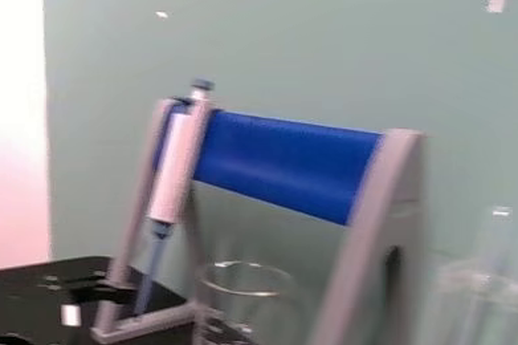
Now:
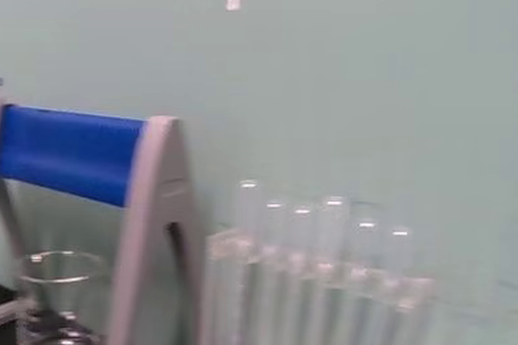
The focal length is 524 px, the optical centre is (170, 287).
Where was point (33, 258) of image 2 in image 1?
[217, 265]
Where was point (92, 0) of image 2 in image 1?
[313, 5]
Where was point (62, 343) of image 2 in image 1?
out of view
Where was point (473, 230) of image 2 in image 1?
out of view
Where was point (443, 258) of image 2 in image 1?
out of view
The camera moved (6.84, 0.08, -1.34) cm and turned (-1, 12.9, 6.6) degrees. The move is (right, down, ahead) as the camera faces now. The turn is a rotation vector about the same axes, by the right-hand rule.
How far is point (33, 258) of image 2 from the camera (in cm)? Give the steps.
In image 1: (217, 265)
Lens distortion: small
Corrected for the turn = (217, 265) rotated by (1, -12.9, -6.6) degrees = (95, 257)
Disparity in x = 95 - 33 = 62 px
Pixels from centre = 95 - 170 = -75 px
Depth = (focal length * move right - pixels from centre * move ahead) / disparity = (524 * 6.84 - (-75) * (-1.34)) / 62 = (3584.16 - 100.5) / 62 = 3483.66 / 62 = 56.2 cm
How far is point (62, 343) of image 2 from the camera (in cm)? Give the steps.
In image 1: out of view, so can't triangulate
Estimated depth ≈ 52.7 cm
